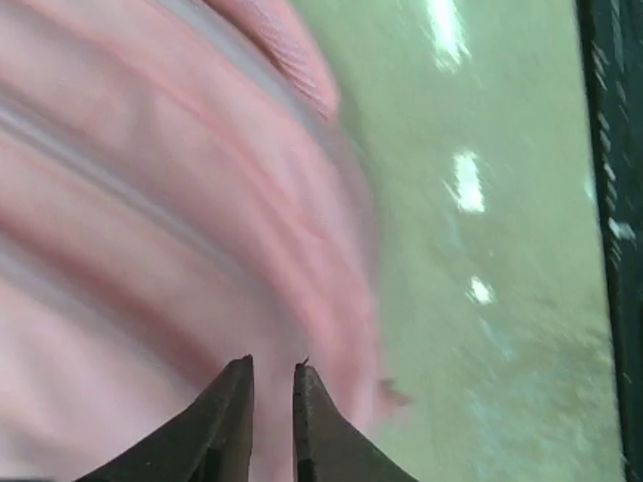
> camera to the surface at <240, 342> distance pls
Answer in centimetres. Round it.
27 centimetres
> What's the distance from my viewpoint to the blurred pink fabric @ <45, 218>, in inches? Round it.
10 inches
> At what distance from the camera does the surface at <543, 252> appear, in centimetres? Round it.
28 centimetres
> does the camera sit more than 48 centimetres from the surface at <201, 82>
no
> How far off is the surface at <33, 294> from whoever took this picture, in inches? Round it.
9 inches
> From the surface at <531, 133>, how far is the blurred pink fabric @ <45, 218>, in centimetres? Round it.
22 centimetres
